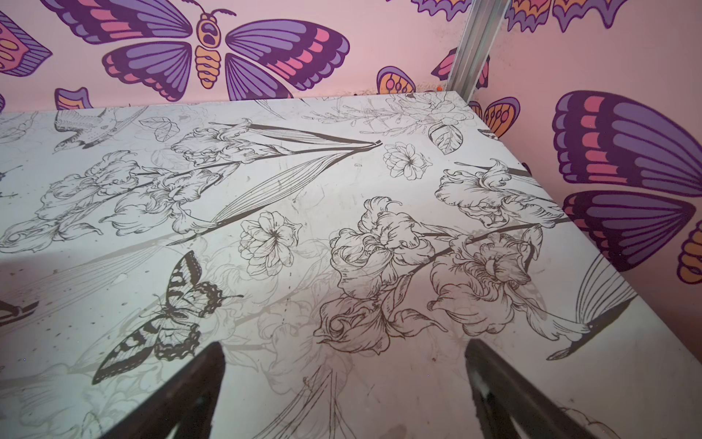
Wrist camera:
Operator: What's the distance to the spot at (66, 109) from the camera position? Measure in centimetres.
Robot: 36.0 centimetres
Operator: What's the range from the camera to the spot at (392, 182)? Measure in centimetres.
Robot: 27.3 centimetres
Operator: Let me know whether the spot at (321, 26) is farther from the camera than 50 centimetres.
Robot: no
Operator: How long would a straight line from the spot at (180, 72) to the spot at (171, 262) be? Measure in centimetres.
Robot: 29.5 centimetres
